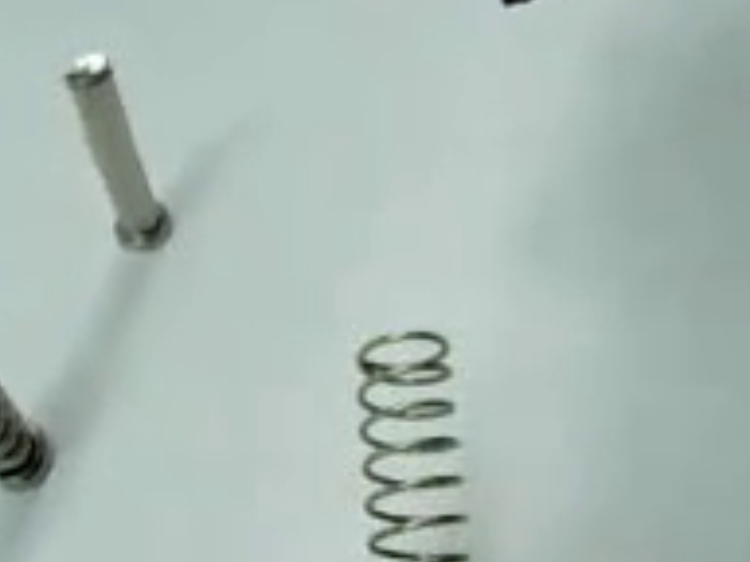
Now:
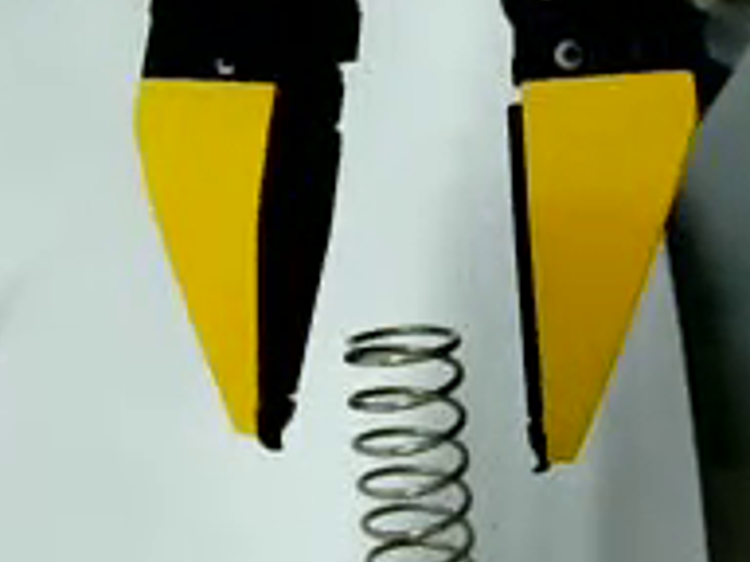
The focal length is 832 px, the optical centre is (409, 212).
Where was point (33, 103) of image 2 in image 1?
out of view
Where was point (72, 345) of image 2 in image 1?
[307, 191]
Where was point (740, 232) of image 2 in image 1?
out of view
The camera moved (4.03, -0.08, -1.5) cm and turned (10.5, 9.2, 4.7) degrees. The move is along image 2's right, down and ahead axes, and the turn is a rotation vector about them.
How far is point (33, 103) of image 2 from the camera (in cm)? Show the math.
Same point in image 1: out of view, so can't triangulate
Depth ≈ 37.8 cm
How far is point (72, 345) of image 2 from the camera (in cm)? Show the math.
Same point in image 1: (307, 191)
Lens distortion: too large to triangulate
Depth ≈ 24.6 cm
